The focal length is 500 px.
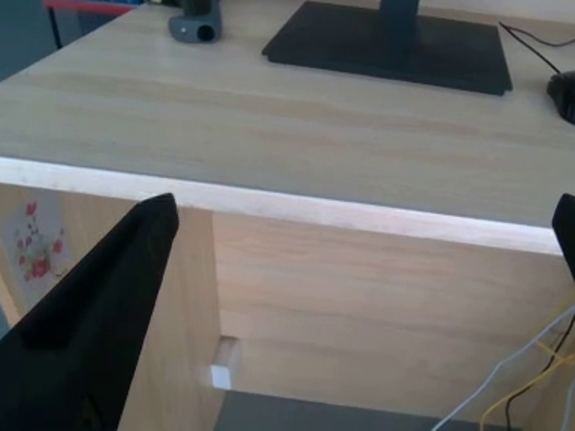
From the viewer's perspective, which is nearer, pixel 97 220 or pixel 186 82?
pixel 186 82

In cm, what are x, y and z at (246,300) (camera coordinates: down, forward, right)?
(17.6, 101.3, -8.0)

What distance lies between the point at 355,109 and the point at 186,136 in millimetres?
131

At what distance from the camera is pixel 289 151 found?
32.3 cm

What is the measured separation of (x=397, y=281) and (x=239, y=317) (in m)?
0.35

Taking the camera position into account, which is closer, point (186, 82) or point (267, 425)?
point (186, 82)

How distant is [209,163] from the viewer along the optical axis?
1.008 feet

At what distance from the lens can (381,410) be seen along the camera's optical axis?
115.2cm

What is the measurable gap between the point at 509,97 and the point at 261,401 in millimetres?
987

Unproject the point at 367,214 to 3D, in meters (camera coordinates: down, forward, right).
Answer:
(0.000, 0.279, 0.046)

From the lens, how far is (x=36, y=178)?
308mm

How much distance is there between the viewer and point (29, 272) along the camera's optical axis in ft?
1.46

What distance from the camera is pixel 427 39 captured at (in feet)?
1.62

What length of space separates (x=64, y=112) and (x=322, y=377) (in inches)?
36.14

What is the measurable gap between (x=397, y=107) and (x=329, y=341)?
748 millimetres

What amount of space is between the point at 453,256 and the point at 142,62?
0.63 meters

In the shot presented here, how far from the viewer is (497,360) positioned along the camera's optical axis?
0.98m

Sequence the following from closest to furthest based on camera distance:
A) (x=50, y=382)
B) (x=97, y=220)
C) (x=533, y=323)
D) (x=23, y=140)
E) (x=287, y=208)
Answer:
(x=50, y=382), (x=287, y=208), (x=23, y=140), (x=97, y=220), (x=533, y=323)

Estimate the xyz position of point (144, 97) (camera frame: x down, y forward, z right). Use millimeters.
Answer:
(-88, 382, -106)

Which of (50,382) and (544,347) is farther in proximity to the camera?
(544,347)

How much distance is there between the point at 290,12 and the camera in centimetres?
56.6

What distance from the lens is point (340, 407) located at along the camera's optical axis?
116.0 centimetres

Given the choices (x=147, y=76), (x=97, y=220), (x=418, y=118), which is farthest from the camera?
(x=97, y=220)
